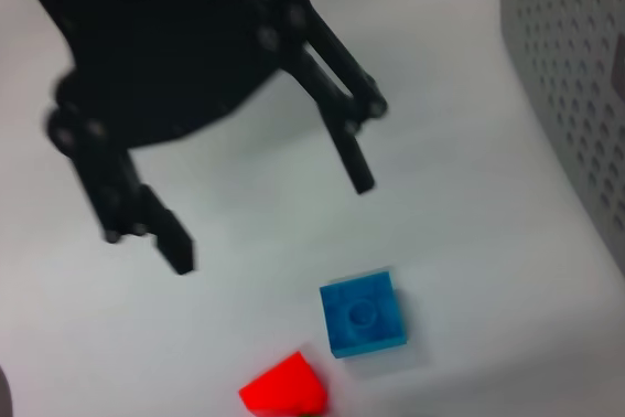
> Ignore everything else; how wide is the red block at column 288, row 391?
That'd be about 3.0 centimetres.
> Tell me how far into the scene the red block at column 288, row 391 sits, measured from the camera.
About 27.6 centimetres from the camera.
